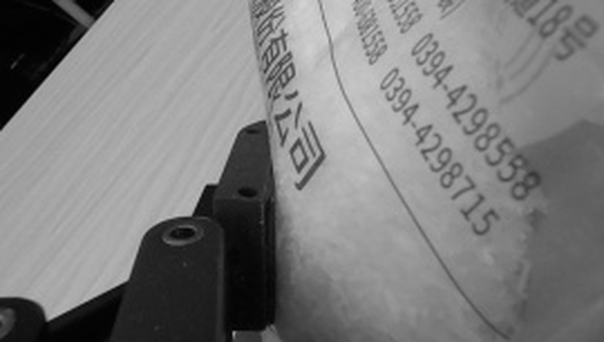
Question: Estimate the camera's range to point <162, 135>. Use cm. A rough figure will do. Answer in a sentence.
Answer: Point <162, 135> sits 32 cm from the camera.

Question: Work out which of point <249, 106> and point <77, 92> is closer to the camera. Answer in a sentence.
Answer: Measured from the camera, the closer of point <249, 106> and point <77, 92> is point <249, 106>.

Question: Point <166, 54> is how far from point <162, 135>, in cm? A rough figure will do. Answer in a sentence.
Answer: The straight-line distance between point <162, 135> and point <166, 54> is 8 cm.

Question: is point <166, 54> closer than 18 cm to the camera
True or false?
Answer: False

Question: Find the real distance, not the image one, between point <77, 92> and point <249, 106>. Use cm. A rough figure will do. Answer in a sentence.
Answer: The segment joining point <77, 92> and point <249, 106> has a length of 20 cm.

